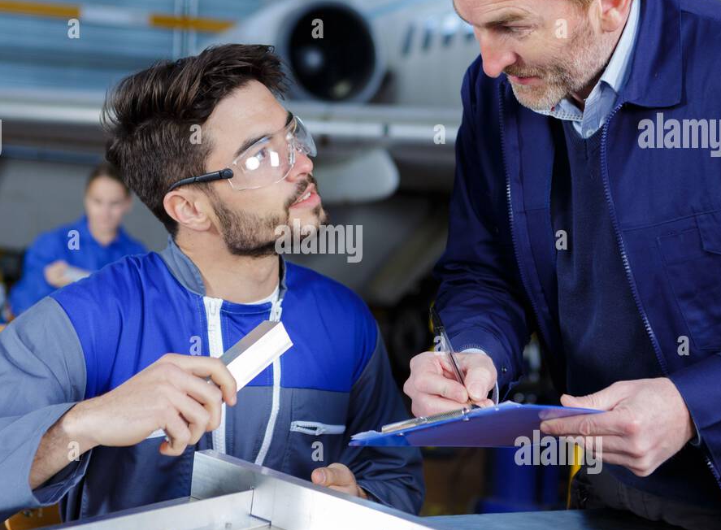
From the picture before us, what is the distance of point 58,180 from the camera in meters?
6.75

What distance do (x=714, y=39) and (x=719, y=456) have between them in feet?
1.82

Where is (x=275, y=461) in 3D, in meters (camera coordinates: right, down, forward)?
(-0.13, 0.30, 1.56)

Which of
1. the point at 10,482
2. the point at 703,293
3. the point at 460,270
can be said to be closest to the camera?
the point at 10,482

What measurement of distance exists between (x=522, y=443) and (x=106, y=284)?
647 millimetres

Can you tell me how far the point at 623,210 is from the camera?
1.41 meters

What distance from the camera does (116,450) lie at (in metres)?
1.45

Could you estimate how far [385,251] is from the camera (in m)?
7.16

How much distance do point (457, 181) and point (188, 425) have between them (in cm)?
76

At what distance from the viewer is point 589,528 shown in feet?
4.33

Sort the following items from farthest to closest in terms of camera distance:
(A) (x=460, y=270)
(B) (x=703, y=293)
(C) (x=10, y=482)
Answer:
(A) (x=460, y=270)
(B) (x=703, y=293)
(C) (x=10, y=482)

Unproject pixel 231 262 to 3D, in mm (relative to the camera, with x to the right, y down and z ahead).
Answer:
(-207, -3, 1609)

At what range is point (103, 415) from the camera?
45.6 inches

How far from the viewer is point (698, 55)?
138cm

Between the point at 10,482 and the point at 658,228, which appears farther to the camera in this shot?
the point at 658,228

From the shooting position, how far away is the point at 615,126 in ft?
4.68

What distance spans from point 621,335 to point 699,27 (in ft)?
1.45

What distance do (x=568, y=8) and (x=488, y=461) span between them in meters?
2.87

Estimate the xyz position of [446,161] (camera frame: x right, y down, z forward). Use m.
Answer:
(0.51, -0.61, 6.04)

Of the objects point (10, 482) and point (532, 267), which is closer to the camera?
point (10, 482)

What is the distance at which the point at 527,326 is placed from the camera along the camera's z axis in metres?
1.68

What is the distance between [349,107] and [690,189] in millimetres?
4838
